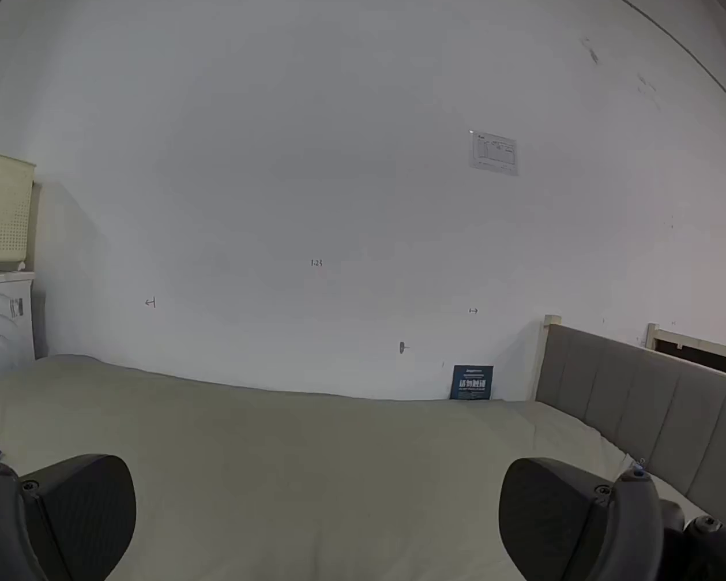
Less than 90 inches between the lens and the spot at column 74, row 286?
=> Yep
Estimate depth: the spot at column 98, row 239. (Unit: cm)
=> About 104.3 centimeters
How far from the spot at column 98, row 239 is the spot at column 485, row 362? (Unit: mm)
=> About 1668 millimeters
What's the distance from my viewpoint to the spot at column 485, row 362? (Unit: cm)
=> About 125.5 centimeters
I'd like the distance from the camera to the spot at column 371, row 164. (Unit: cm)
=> About 115.5 centimeters
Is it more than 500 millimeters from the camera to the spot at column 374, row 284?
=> Yep
